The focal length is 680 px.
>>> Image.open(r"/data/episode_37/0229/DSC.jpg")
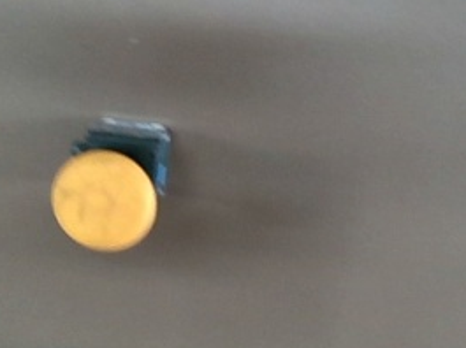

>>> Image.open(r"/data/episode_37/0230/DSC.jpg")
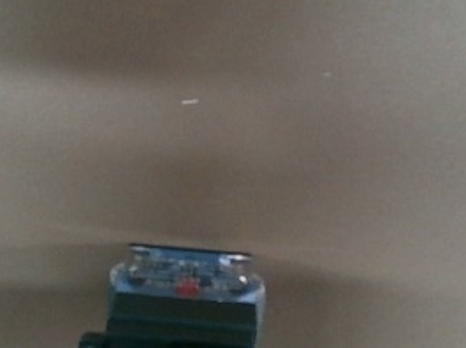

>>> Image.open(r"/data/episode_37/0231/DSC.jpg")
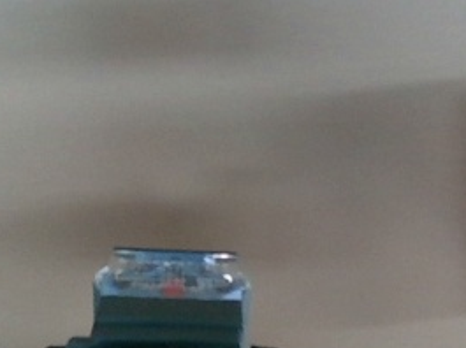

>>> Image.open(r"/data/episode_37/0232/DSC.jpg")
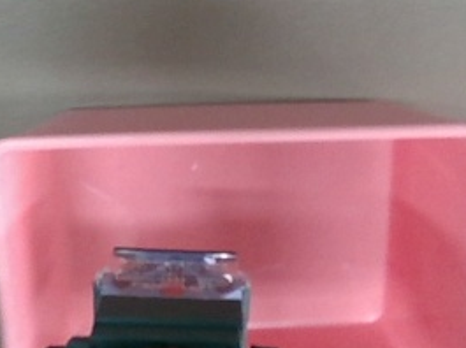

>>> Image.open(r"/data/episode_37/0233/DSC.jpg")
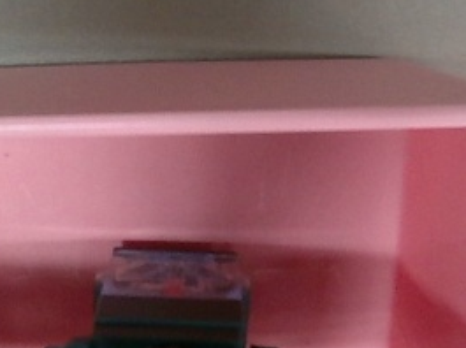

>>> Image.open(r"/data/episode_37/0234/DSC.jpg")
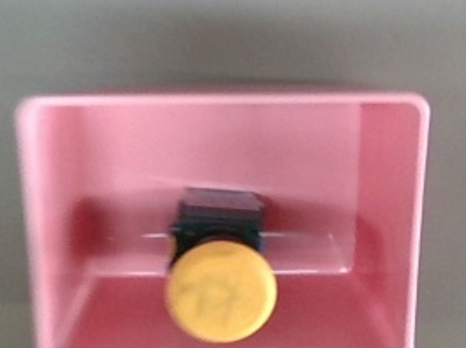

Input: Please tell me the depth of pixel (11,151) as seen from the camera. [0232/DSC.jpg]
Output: Approx. 18.3 centimetres.
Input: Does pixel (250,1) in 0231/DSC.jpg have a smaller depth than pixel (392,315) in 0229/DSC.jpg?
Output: Yep.
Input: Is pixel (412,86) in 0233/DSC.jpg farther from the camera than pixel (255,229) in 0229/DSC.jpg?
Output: Nope.
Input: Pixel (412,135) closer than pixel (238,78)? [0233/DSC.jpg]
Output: Nope.
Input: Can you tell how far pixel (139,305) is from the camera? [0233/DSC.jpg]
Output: Approx. 15.8 centimetres.
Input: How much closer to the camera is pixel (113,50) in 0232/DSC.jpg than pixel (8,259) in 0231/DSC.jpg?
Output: 5.4 centimetres.
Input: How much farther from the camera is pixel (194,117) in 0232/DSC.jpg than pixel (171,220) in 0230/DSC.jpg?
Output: 5.3 centimetres.
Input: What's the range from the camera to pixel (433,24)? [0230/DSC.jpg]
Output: Approx. 15.9 centimetres.
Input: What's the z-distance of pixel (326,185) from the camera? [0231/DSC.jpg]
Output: Approx. 30.0 centimetres.
